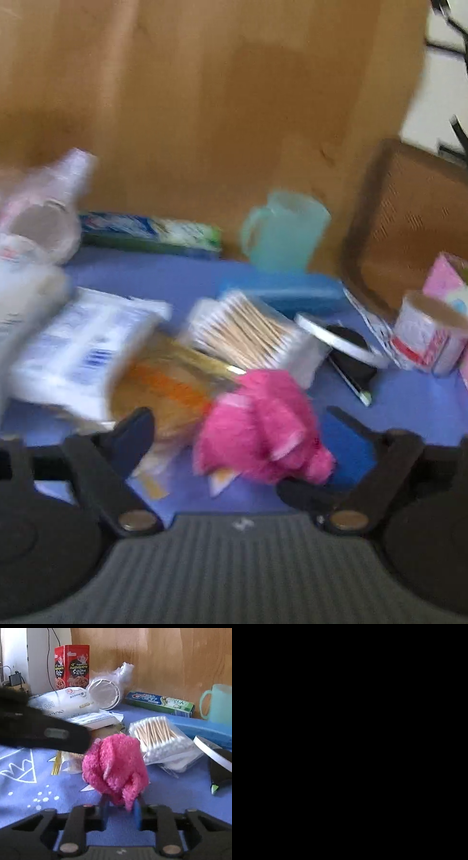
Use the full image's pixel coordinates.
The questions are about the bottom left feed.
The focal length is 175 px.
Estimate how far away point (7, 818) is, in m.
0.14
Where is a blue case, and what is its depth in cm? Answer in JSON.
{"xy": [206, 728], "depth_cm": 27.5}
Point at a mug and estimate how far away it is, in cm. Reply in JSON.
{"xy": [221, 703], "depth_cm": 31.0}
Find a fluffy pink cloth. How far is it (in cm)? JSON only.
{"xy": [115, 768], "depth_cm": 13.3}
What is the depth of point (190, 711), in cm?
39.1
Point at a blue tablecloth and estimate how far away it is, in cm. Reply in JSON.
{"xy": [184, 800], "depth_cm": 16.8}
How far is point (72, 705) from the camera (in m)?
0.31
